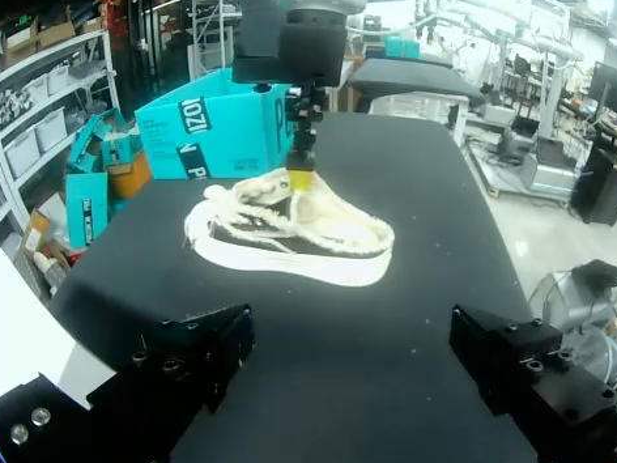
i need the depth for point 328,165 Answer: 0.516m
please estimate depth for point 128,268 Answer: 0.348m
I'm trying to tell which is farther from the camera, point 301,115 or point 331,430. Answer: point 301,115
